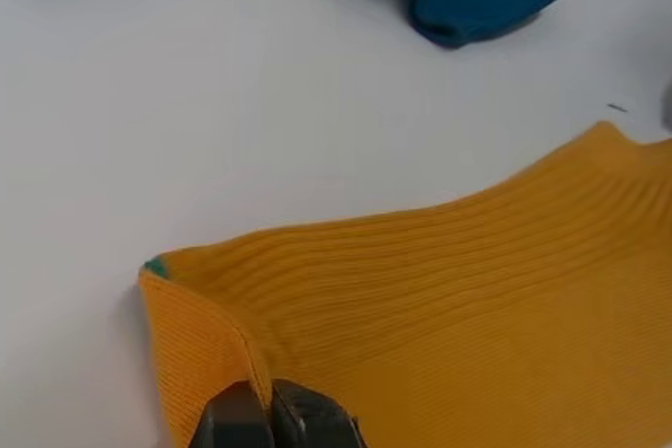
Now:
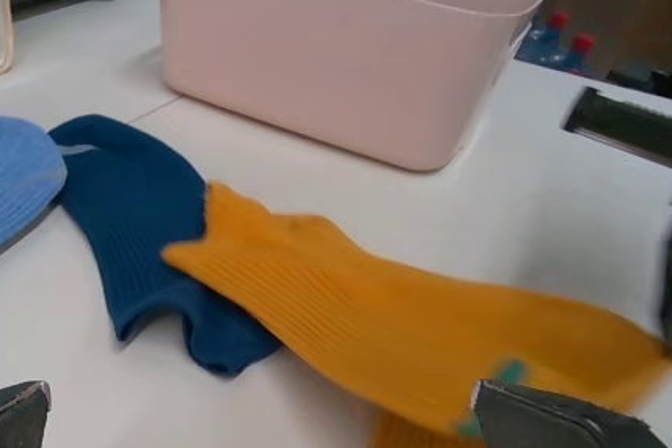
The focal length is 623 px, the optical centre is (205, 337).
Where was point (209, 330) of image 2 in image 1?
out of view
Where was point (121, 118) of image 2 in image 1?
out of view
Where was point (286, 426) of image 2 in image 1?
[502, 102]
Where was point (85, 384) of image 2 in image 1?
[290, 14]
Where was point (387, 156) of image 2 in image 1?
out of view
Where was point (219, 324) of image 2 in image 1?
out of view
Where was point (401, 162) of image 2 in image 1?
out of view
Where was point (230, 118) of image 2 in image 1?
out of view
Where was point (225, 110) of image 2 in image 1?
out of view
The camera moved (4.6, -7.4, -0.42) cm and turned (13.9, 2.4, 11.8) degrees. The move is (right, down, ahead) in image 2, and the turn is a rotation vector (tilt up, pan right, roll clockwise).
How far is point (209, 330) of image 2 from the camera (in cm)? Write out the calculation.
Match in image 1: out of view, so can't triangulate
Depth by eye: about 24.4 cm
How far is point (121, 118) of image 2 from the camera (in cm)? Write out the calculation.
Match in image 1: out of view, so can't triangulate
Depth by eye: about 40.6 cm
